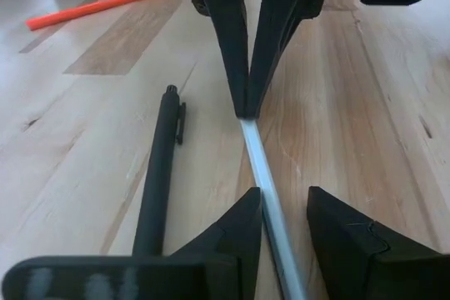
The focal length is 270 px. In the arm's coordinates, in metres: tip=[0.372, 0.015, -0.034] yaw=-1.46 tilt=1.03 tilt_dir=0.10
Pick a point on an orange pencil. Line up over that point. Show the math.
Orange pencil: pixel (39, 22)
Going straight down, the gripper lands at: (286, 197)
Error right in the image ≈ -0.179 m
Error up in the image ≈ 0.150 m
Image right, in the arm's axes = (cos(yaw), sin(yaw)) = (cos(-1.46), sin(-1.46)) = (0.111, -0.994)
Image up, in the arm's axes = (-sin(yaw), cos(yaw)) = (0.994, 0.111)
Move = error right · image right + error up · image up = -0.179 · (0.111, -0.994) + 0.150 · (0.994, 0.111) = (0.129, 0.195) m
Target = tip + move = (0.372, 0.015) + (0.129, 0.195) = (0.501, 0.210) m
Length of the move = √(0.129² + 0.195²) = 0.234 m
Lined up already (within 0.02 m)? 0.234 ≥ 0.02, so no
